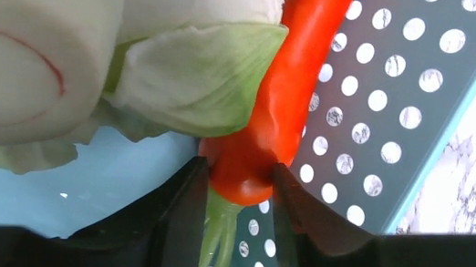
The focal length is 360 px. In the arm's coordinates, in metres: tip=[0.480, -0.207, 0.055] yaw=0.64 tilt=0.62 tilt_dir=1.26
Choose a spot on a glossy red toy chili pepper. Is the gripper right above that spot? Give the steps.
Glossy red toy chili pepper: pixel (309, 58)
Spot straight below the gripper: (237, 171)
Offset right in the picture ≈ 0.032 m
Offset up in the picture ≈ 0.045 m
Picture right, in the arm's axes = (cos(yaw), sin(yaw)) = (cos(0.64), sin(0.64)) = (0.802, 0.597)
Picture up, in the arm's axes = (-sin(yaw), cos(yaw)) = (-0.597, 0.802)
Move = offset right × picture right + offset up × picture up = 0.032 × (0.802, 0.597) + 0.045 × (-0.597, 0.802) = (-0.001, 0.055) m
Target = tip + move = (0.480, -0.207) + (-0.001, 0.055) = (0.479, -0.152) m
Length of the move = √((-0.001)² + 0.055²) = 0.055 m
Lined up (within 0.02 m)? 0.055 ≥ 0.02, so no
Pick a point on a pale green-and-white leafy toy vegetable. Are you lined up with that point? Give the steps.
Pale green-and-white leafy toy vegetable: pixel (186, 77)
Spot straight below the gripper: (237, 171)
Offset right in the picture ≈ -0.032 m
Offset up in the picture ≈ 0.064 m
Picture right, in the arm's axes = (cos(yaw), sin(yaw)) = (cos(0.64), sin(0.64)) = (0.802, 0.597)
Picture up, in the arm's axes = (-sin(yaw), cos(yaw)) = (-0.597, 0.802)
Move = offset right × picture right + offset up × picture up = -0.032 × (0.802, 0.597) + 0.064 × (-0.597, 0.802) = (-0.064, 0.032) m
Target = tip + move = (0.480, -0.207) + (-0.064, 0.032) = (0.416, -0.175) m
Length of the move = √((-0.064)² + 0.032²) = 0.072 m
Lined up (within 0.02 m)? 0.072 ≥ 0.02, so no
